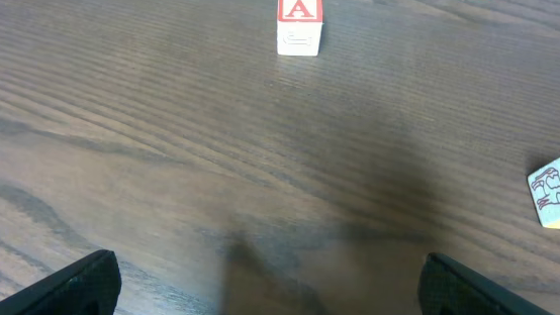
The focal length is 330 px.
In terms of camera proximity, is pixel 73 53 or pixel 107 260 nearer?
pixel 107 260

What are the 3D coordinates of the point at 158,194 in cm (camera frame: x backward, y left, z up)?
(-19.2, 7.2, -2.2)

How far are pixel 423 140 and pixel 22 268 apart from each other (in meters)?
0.24

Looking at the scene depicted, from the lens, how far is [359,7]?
265mm

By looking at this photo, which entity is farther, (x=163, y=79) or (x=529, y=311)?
(x=163, y=79)

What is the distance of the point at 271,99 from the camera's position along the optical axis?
0.732 feet

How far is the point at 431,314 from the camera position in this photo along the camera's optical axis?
0.300 ft

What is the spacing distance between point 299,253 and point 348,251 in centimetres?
2.6

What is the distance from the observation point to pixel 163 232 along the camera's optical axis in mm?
182

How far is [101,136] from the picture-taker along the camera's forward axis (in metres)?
0.21

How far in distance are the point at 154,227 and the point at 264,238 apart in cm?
6.3

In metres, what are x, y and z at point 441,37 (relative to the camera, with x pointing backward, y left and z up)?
(-0.251, -0.122, 0.091)

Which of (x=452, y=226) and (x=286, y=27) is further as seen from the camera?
(x=286, y=27)

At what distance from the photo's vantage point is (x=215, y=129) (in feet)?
0.69

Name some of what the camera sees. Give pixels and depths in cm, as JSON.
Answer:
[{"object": "block", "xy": [299, 24], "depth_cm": 21.6}]

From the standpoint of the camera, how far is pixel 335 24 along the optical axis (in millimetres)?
256

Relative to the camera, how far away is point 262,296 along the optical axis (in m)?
0.17

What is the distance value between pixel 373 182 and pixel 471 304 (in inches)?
4.93
